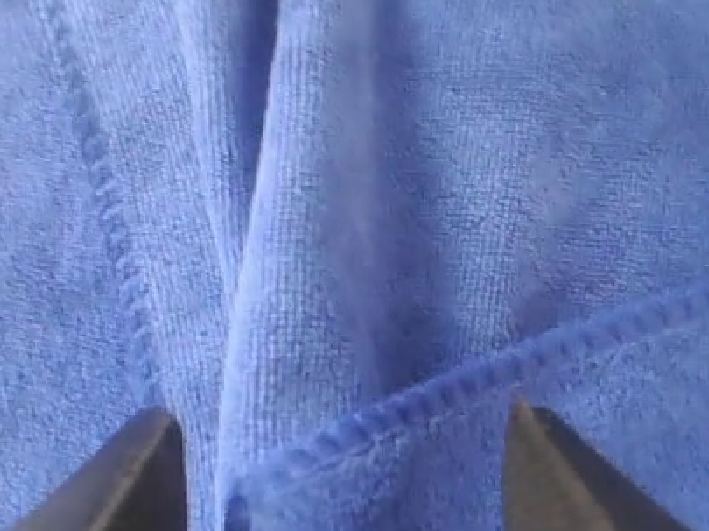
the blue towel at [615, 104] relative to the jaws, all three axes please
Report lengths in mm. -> 53 right, 38 up, 63 forward
